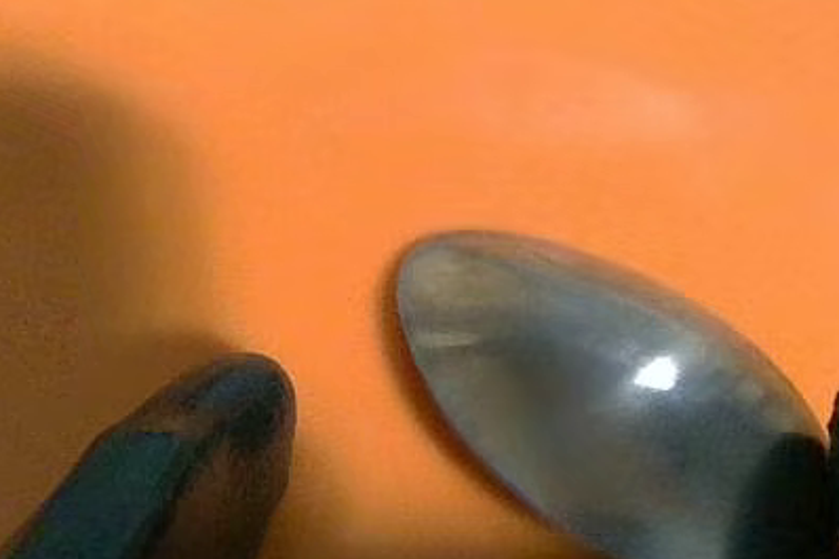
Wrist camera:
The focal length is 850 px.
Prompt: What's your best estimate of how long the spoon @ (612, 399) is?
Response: 5.9 cm

